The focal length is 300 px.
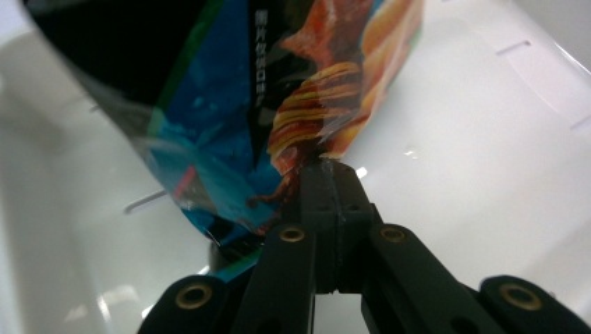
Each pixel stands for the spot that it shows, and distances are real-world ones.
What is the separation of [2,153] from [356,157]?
143 mm

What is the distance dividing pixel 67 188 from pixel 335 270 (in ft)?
0.39

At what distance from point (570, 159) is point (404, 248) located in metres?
0.17

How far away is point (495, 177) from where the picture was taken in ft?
0.54

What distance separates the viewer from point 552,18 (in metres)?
0.21

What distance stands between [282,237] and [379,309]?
2.8 cm

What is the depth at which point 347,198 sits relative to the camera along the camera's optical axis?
8.4 centimetres

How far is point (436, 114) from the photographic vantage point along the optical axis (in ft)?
0.57

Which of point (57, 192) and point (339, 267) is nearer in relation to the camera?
point (339, 267)

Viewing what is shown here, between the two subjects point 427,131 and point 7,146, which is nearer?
point 7,146

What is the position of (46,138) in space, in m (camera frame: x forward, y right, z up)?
(0.131, -0.109, 0.013)

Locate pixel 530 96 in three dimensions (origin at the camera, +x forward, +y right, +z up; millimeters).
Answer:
(190, 149, 45)

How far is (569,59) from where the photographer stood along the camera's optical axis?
20.6cm

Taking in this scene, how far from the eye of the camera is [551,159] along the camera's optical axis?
0.17 metres

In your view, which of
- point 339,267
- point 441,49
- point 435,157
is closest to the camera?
point 339,267

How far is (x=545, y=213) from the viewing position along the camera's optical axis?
158mm

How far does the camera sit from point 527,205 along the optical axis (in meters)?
0.16

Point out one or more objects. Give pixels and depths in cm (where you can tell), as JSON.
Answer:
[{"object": "tray", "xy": [489, 139], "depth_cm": 17.3}, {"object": "chip bag", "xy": [230, 105]}]
